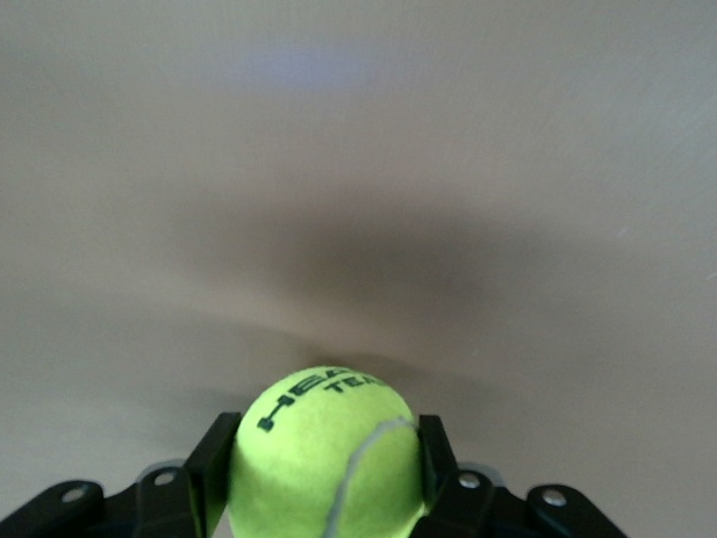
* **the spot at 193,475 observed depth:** 12 centimeters.
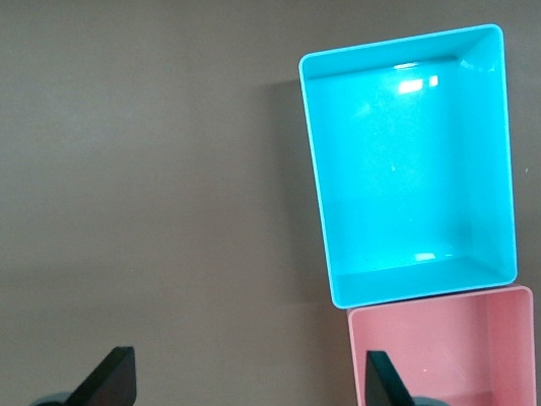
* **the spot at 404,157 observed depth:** 57 centimeters.
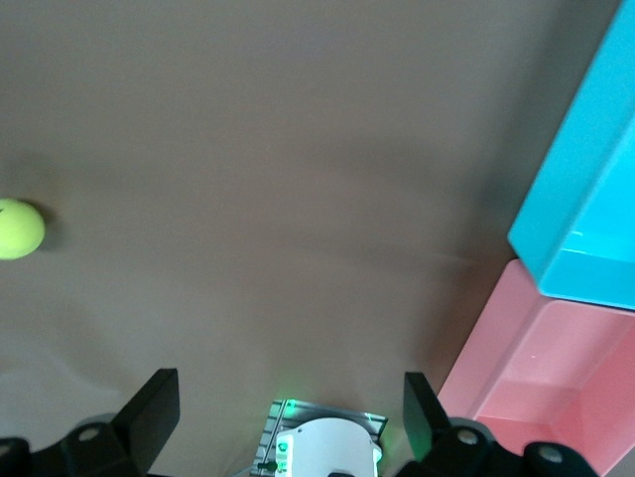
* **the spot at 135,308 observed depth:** 51 centimeters.
